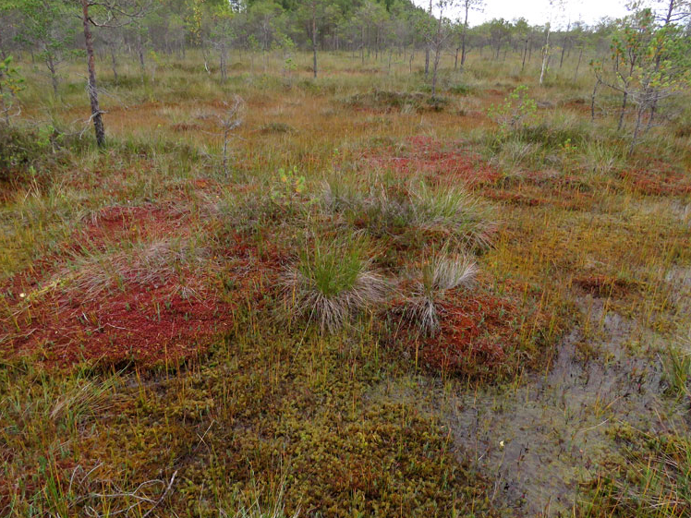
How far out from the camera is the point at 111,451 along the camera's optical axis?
6.65 feet

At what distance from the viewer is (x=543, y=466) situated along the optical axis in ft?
6.66

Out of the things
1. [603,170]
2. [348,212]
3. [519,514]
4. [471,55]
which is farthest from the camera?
[471,55]

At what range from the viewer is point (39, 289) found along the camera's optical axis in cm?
334

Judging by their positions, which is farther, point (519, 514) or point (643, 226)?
point (643, 226)

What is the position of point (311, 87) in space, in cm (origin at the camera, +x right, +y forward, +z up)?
(-160, 1844, 817)

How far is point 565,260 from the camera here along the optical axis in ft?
13.6

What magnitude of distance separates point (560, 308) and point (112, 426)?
11.6 feet

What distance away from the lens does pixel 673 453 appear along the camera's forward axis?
2018 mm

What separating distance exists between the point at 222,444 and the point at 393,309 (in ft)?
5.67

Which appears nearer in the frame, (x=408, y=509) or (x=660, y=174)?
(x=408, y=509)

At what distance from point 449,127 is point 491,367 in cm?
946

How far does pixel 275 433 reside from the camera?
87.3 inches

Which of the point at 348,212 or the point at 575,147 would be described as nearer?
the point at 348,212

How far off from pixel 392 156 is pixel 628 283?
4996mm

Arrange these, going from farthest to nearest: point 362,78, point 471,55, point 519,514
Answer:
1. point 471,55
2. point 362,78
3. point 519,514

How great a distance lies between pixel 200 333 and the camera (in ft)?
9.84

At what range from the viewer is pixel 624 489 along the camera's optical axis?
185 centimetres

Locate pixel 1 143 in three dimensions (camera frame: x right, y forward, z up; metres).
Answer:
(-5.17, 5.86, 1.73)

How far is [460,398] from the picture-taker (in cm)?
252

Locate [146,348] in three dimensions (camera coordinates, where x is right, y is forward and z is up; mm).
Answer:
(-1463, 2795, -663)

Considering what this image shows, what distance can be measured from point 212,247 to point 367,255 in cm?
165

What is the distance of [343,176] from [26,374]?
14.4 feet
